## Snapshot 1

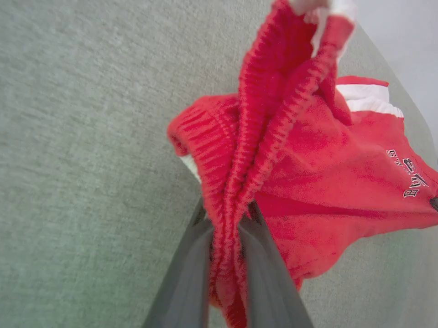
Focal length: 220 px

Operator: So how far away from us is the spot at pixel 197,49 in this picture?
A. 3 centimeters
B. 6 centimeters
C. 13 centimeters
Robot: C. 13 centimeters
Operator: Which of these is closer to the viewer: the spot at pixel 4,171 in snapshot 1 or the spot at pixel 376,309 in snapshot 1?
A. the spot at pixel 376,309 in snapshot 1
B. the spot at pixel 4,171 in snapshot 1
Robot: B. the spot at pixel 4,171 in snapshot 1
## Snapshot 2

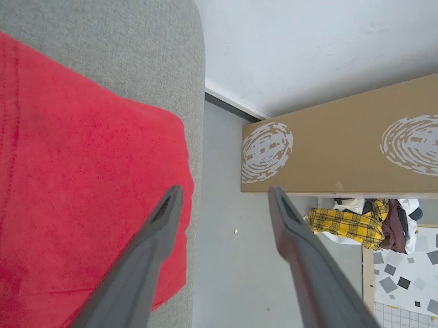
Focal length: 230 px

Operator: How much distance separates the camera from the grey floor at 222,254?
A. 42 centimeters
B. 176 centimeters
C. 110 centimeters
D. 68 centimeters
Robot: D. 68 centimeters
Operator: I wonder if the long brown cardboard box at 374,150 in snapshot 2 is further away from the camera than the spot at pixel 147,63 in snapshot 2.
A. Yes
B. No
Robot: A. Yes
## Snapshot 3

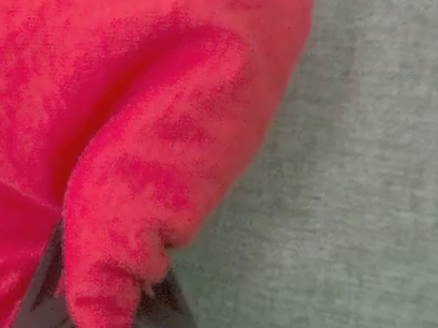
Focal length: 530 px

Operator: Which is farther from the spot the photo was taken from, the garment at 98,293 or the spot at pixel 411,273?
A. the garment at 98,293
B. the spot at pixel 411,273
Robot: B. the spot at pixel 411,273
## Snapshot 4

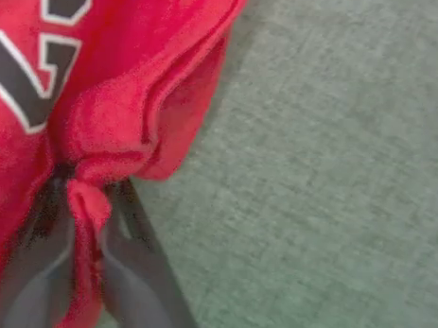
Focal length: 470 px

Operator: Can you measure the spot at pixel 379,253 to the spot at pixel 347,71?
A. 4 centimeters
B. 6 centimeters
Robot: A. 4 centimeters
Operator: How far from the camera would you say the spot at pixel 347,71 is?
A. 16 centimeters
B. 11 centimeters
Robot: B. 11 centimeters
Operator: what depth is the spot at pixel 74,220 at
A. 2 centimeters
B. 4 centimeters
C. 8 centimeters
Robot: C. 8 centimeters
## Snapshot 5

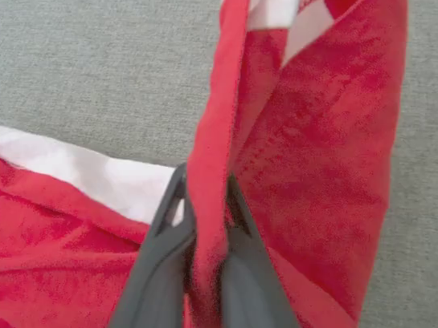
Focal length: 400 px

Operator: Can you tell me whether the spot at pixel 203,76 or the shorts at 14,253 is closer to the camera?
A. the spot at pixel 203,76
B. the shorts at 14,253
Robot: B. the shorts at 14,253
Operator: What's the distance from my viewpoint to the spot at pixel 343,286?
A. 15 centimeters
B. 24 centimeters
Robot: A. 15 centimeters
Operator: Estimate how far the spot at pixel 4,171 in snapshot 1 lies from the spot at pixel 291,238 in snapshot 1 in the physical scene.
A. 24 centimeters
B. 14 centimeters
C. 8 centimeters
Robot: B. 14 centimeters
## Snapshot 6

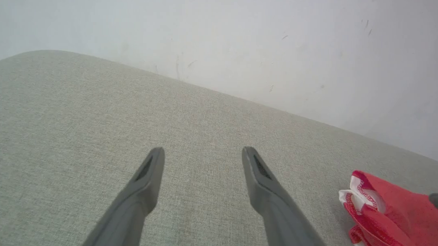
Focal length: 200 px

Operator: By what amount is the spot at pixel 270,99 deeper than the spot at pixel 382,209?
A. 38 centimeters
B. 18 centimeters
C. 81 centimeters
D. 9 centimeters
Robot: A. 38 centimeters
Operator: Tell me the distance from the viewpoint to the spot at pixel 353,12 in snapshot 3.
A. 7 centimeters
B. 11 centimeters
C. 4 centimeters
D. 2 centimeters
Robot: B. 11 centimeters
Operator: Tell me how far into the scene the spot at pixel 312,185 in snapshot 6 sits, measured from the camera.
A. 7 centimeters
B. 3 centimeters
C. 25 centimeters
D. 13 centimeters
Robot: C. 25 centimeters
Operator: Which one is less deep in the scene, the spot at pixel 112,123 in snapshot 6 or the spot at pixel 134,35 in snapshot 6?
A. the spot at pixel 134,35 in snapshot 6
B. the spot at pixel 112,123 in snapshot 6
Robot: B. the spot at pixel 112,123 in snapshot 6
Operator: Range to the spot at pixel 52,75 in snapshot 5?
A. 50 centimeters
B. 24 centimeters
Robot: B. 24 centimeters
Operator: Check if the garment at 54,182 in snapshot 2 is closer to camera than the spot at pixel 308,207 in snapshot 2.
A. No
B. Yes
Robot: B. Yes
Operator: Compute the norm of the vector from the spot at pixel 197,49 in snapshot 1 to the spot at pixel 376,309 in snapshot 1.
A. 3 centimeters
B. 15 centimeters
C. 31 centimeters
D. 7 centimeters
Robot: C. 31 centimeters
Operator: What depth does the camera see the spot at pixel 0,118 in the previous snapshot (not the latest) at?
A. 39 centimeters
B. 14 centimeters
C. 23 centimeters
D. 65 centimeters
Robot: C. 23 centimeters
